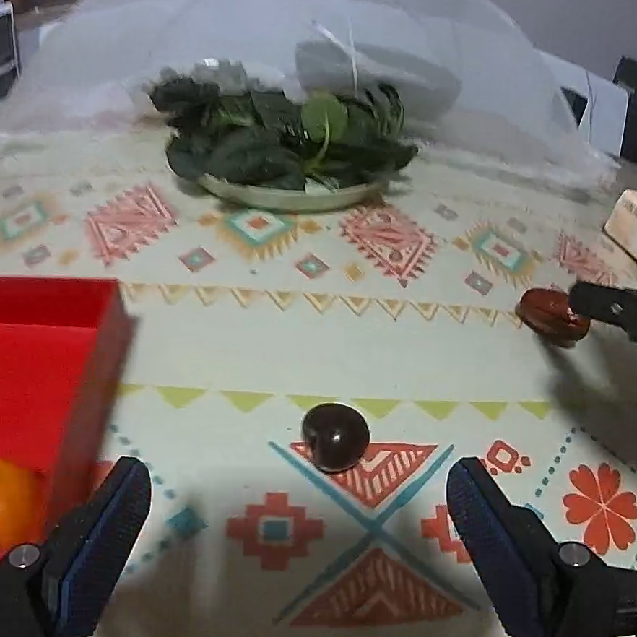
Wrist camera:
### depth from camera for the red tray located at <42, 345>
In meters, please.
0.204 meters

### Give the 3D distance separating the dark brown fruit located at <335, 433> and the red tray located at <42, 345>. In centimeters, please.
15.5 centimeters

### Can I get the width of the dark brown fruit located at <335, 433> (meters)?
0.026 meters

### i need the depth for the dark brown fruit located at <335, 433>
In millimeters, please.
170 millimeters

